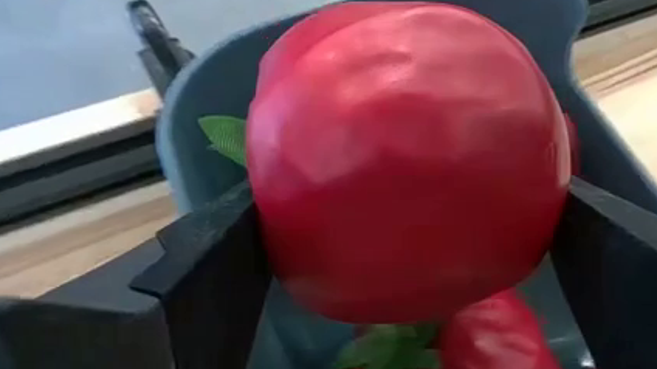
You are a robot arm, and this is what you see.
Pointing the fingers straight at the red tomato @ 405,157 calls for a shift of 0.2 inches to the left and 0.9 inches up.
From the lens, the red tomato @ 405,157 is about 3.1 inches away.
